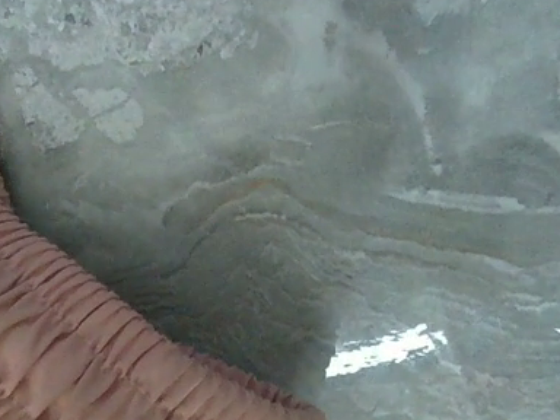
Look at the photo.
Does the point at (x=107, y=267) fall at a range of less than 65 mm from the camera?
no
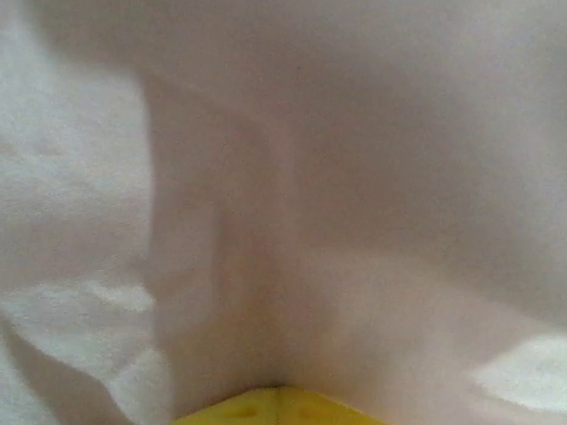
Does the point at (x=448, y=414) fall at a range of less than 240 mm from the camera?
yes
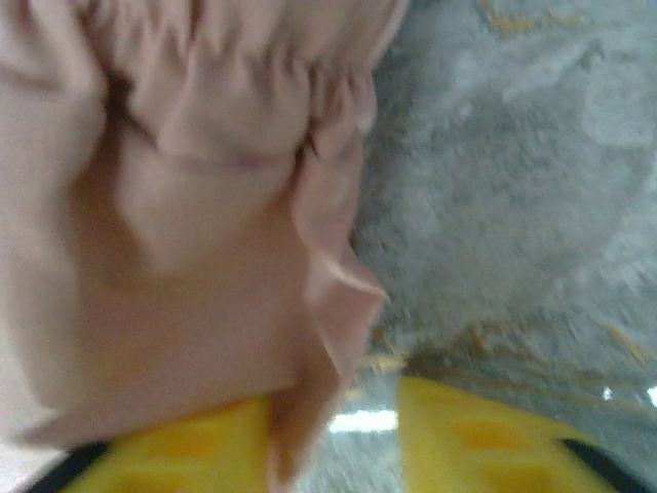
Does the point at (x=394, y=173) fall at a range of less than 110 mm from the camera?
yes
